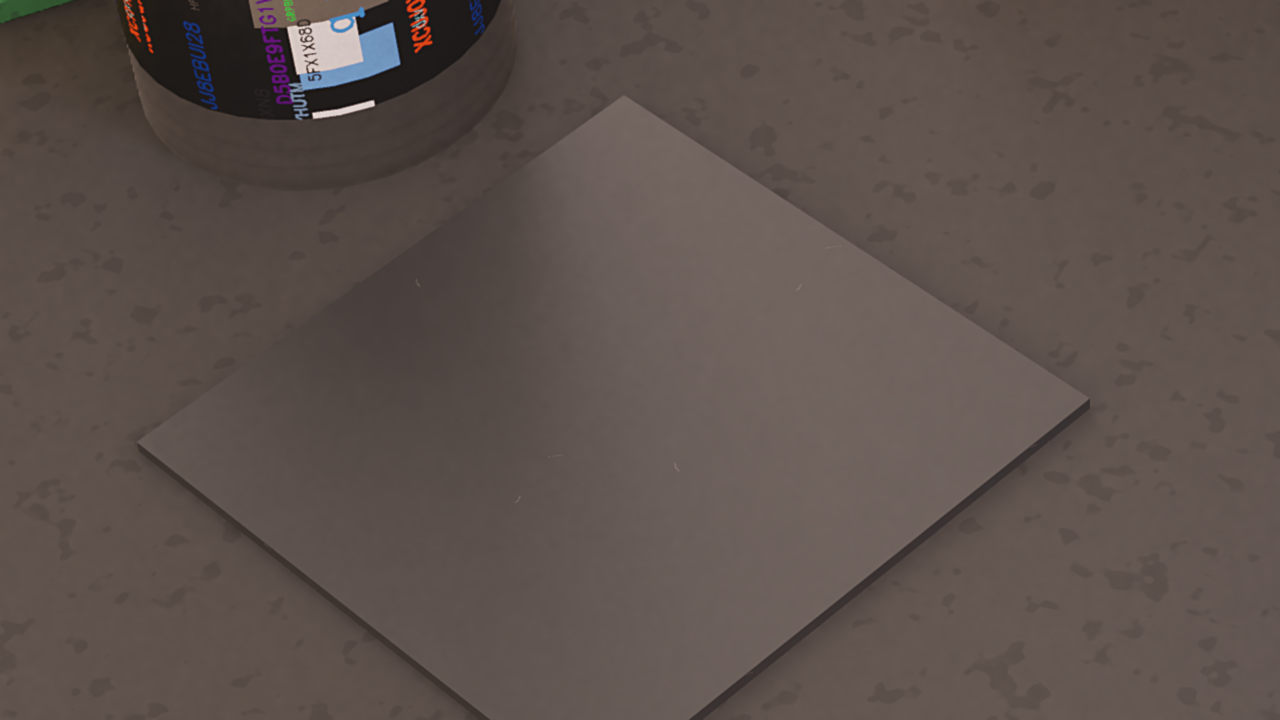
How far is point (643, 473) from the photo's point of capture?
0.630 meters

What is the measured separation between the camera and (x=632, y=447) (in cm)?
63.4

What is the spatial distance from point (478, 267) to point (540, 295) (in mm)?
12

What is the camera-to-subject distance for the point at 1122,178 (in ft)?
2.184

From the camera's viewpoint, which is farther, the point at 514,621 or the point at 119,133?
the point at 119,133

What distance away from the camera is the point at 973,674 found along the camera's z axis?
1.974ft

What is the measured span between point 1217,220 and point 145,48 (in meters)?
0.164

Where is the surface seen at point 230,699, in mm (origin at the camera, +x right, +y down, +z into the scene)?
(-57, 47, 612)

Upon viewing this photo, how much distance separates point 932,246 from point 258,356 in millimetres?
101

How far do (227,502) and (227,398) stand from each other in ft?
0.068

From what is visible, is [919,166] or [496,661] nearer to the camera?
[496,661]

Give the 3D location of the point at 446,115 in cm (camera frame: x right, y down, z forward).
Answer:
(-3.0, -3.8, 68.1)

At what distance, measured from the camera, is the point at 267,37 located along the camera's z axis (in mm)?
659

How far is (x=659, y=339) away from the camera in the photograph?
0.649m

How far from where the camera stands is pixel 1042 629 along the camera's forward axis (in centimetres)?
60.6

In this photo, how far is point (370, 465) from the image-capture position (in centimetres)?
63.7

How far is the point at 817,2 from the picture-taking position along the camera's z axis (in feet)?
2.297

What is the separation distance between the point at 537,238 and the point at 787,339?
4.5 cm

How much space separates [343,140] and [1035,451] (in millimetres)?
120

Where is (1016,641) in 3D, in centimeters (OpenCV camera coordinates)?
(5.1, 3.8, 60.5)
